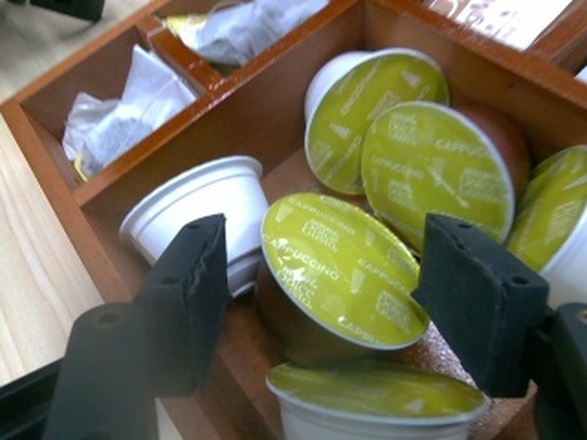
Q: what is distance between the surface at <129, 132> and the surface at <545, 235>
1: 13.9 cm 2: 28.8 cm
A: 1
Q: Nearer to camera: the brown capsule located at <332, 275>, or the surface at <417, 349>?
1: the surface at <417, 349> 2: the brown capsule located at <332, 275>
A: 2
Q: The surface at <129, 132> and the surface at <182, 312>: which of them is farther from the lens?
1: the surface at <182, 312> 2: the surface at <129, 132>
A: 2
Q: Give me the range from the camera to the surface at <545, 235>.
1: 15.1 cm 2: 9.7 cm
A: 2
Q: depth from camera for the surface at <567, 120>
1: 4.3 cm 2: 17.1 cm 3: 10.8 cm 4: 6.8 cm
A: 3
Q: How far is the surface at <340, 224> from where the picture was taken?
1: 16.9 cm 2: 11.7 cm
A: 2
